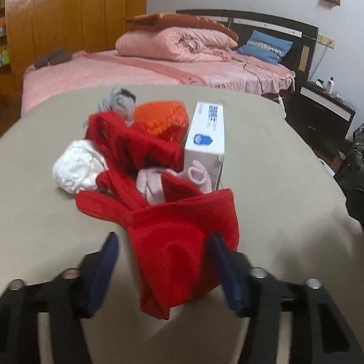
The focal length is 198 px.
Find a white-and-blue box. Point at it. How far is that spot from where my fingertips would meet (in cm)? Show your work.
Where the fingertips would meet: at (163, 235), depth ≈ 13.1 cm
White-and-blue box: at (206, 138), depth ≈ 15.6 cm
Ahead = object depth - fingertip depth = 15.6 - 13.1 = 2.5 cm
Right of the fingertips ≈ 3.5 cm
Down from the fingertips ≈ -7.2 cm
Distance = √(ahead² + right² + down²) = √(2.5² + 3.5² + (-7.2)²) = 8.4 cm
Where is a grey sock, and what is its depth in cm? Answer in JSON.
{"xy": [117, 101], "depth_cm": 18.1}
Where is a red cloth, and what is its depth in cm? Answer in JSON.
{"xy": [174, 248], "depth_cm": 10.6}
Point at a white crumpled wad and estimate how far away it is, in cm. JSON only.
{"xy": [77, 167], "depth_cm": 15.3}
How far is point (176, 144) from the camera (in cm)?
15.1
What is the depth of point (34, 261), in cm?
12.6
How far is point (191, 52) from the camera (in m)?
1.01
